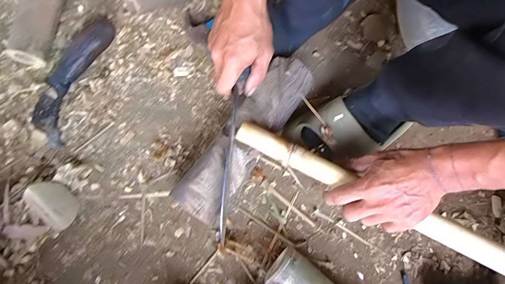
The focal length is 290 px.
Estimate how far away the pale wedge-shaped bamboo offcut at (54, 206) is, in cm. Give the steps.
Edge pixels: (29, 185), (70, 224)
Physical span ≈ 8.1 cm
Apparent span = √((70 − 29)² + (224 − 185)²) = 57 px
Depth = focal length × physical span ÷ apparent span = 290 × 8.1 ÷ 57 = 41.2 cm
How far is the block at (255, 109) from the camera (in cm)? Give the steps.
Edge pixels: (296, 59), (190, 214)
Physical span ≈ 28.1 cm
Apparent span = √((296 − 190)² + (214 − 59)²) = 188 px
Depth = focal length × physical span ÷ apparent span = 290 × 28.1 ÷ 188 = 43.3 cm
